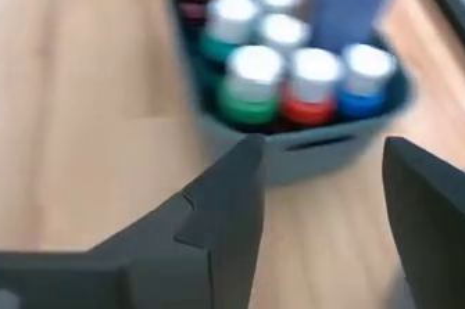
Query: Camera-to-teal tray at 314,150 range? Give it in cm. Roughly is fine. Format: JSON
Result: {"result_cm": 28}
